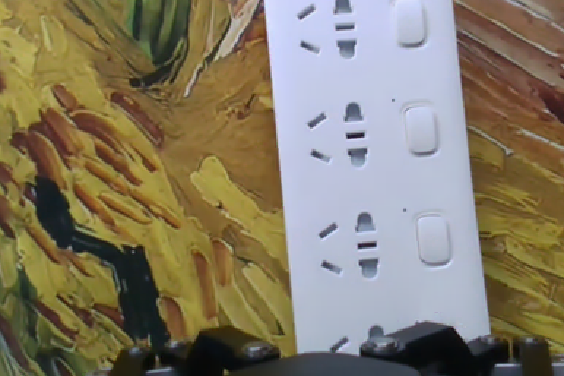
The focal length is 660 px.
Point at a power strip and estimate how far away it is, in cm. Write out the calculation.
Location: (371, 129)
Edge pixels: (279, 154), (465, 135)
Apparent size = √((465 − 279)² + (154 − 135)²) = 187 px
Physical size ≈ 7.0 cm
Distance from the camera = focal length × physical size / apparent size = 660 × 7.0 / 187 = 24.7 cm
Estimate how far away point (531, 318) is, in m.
0.278
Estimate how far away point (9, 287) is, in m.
0.267
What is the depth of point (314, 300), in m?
0.214
